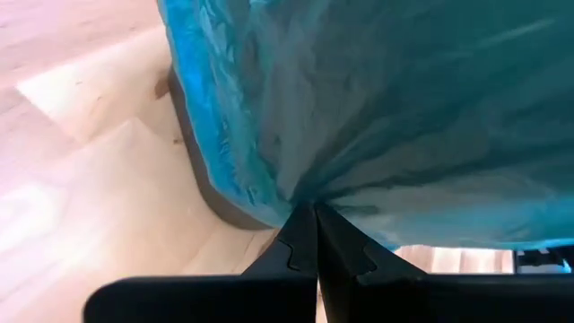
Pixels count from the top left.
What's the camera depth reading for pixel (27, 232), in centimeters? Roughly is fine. 13 cm
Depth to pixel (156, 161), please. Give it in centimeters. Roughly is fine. 18 cm
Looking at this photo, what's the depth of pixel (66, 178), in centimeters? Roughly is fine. 15 cm
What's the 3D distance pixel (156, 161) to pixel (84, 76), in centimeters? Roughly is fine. 6 cm
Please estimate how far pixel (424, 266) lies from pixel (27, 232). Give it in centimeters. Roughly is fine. 34 cm
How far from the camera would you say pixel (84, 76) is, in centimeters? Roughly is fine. 17 cm
